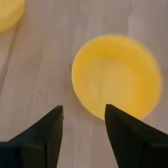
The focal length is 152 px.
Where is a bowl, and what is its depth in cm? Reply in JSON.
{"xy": [116, 77], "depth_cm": 23.9}
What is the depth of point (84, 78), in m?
0.231
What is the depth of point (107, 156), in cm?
21.0
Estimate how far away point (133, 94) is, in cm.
22.7
